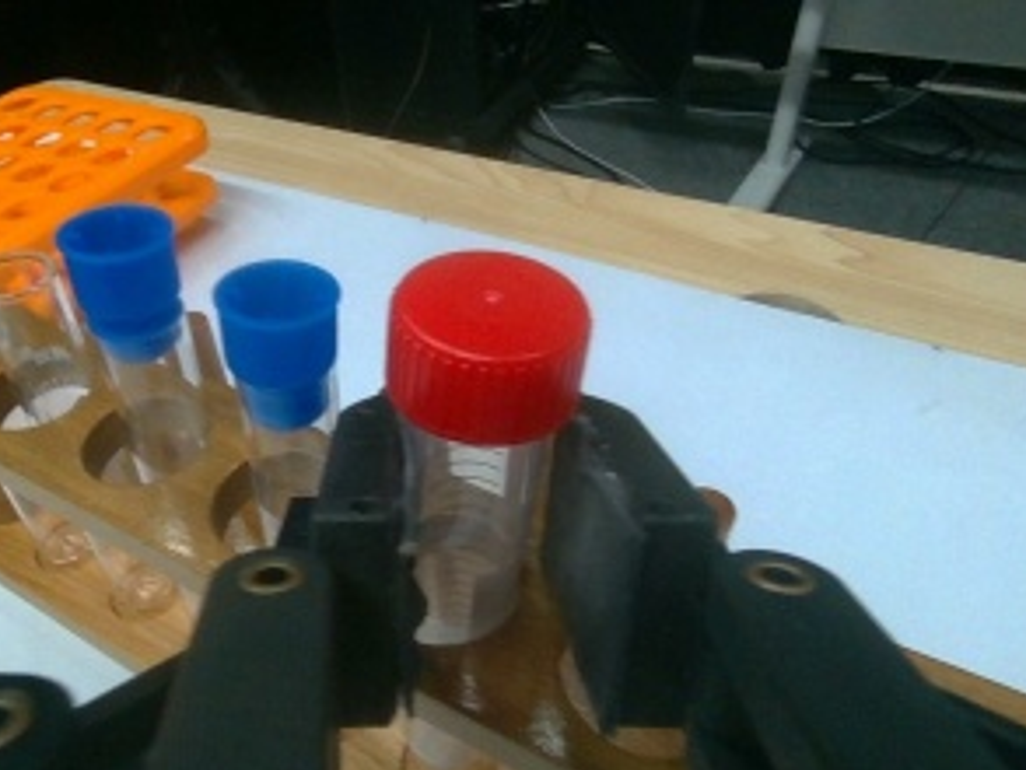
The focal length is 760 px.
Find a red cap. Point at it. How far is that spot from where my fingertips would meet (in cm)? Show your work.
Where the fingertips would meet: pixel (465, 463), depth ≈ 11.2 cm
Red cap: pixel (491, 320), depth ≈ 6.5 cm
Ahead = object depth - fingertip depth = 6.5 - 11.2 = -4.7 cm
Right of the fingertips ≈ -0.1 cm
Down from the fingertips ≈ -1.5 cm
Straight-line distance = √(ahead² + right² + down²) = √((-4.7)² + (-0.1)² + (-1.5)²) = 4.9 cm
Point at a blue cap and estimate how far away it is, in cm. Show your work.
Pixel: (113, 239)
Opposite edges: (112, 204), (127, 358)
Size in the image = √((127 - 112)² + (358 - 204)²) = 155 px
Actual size ≈ 2.2 cm
Distance = focal length × actual size / size in the image = 760 × 2.2 / 155 = 10.8 cm
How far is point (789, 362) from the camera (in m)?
0.254
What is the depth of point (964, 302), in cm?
29.5
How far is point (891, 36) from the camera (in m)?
1.288
